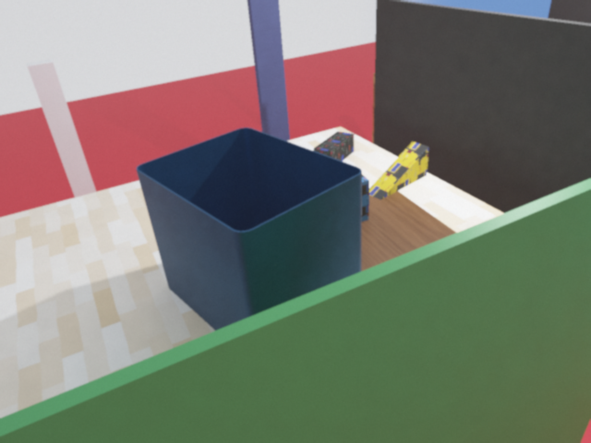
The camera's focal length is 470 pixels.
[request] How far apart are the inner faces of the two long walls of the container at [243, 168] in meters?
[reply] approx. 0.263 m
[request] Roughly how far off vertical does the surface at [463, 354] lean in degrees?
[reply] approx. 0 degrees
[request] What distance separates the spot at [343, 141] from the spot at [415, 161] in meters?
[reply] approx. 0.260 m
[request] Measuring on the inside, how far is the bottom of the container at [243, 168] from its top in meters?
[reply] approx. 0.282 m
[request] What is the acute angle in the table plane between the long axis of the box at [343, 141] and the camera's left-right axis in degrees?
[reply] approx. 57 degrees
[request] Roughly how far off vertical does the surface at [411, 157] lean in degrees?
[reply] approx. 66 degrees
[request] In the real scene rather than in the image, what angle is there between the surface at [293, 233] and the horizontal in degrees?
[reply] approx. 90 degrees
